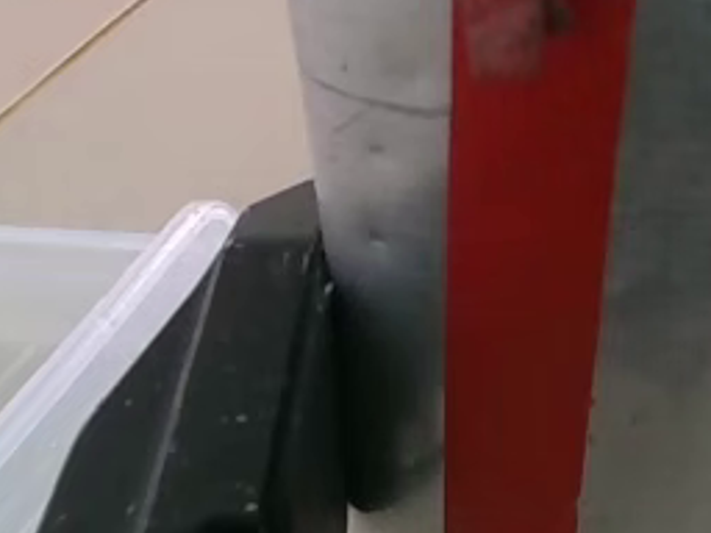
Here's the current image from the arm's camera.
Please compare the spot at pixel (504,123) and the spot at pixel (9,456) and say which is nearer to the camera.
The spot at pixel (504,123)
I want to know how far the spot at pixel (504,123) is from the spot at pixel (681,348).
About 0.019m
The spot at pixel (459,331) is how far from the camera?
About 0.066m
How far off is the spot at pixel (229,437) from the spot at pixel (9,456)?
About 0.117m
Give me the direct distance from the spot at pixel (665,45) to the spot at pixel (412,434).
About 0.035m
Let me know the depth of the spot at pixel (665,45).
About 0.056m
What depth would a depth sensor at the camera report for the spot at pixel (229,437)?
About 0.066m
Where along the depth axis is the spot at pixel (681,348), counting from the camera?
About 0.066m
